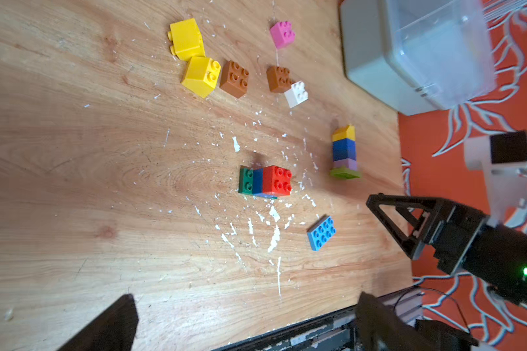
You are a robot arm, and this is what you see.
To line the gripper up with the yellow brick located at (200, 77), it should move 5 centimetres left and 7 centimetres up.
To aim the arm at the pink brick located at (283, 36), jog it 7 centimetres right and 12 centimetres up.
In camera coordinates, the small brown studded plastic brick located at (235, 75) has a depth of 28 centimetres.
